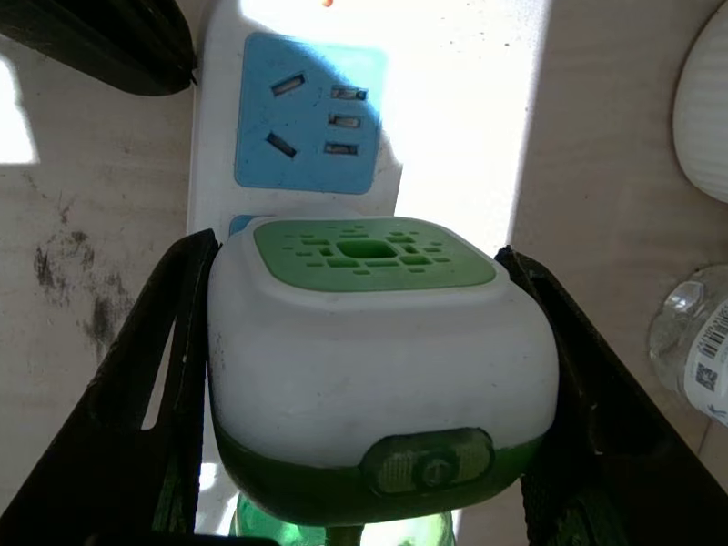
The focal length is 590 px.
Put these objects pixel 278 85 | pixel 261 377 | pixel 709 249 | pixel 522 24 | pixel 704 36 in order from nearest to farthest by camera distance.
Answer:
pixel 261 377
pixel 278 85
pixel 522 24
pixel 704 36
pixel 709 249

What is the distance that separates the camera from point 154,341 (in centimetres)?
9.2

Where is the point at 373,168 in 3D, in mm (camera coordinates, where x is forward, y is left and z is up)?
(143, -2, 25)

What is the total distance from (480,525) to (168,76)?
25.2 cm

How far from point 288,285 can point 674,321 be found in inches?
9.45

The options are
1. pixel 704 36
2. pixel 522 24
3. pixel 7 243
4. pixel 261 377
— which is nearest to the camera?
pixel 261 377

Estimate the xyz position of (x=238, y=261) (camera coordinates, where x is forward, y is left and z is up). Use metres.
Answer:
(0.091, 0.020, 0.002)

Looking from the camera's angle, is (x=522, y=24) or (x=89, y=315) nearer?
(x=89, y=315)

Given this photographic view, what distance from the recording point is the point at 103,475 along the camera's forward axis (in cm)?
6.7

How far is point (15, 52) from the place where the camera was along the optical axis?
0.494 ft

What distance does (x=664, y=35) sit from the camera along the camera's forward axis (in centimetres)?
22.7

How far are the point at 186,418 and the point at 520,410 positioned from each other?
46mm

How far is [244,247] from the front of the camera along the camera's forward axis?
0.10m

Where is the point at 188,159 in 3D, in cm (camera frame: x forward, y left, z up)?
(17.5, 5.4, 3.5)

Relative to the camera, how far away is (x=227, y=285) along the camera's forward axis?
0.288 feet

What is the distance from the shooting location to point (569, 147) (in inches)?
9.01

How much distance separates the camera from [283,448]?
0.07 meters

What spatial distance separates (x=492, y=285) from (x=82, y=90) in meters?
0.13

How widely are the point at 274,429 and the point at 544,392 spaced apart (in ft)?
0.12

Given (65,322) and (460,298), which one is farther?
(65,322)

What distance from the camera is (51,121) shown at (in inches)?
6.25

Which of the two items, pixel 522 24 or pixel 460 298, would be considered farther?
pixel 522 24

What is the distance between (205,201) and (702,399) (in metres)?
0.23
